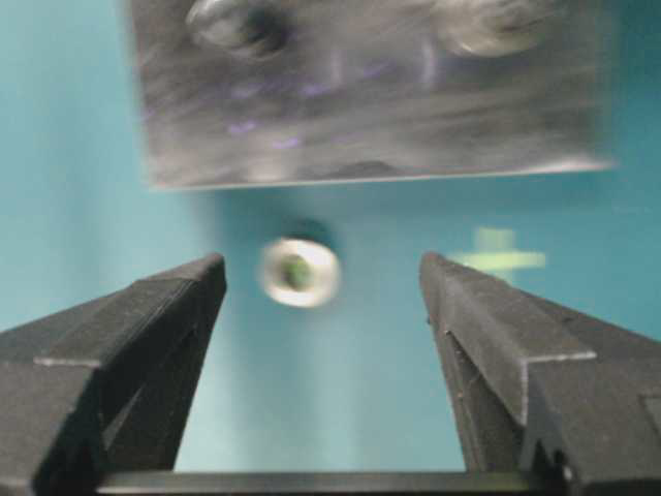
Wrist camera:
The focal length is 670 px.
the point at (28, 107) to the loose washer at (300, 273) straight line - 116 mm
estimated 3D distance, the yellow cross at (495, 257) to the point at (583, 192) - 38 mm
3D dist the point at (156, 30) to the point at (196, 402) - 142 mm
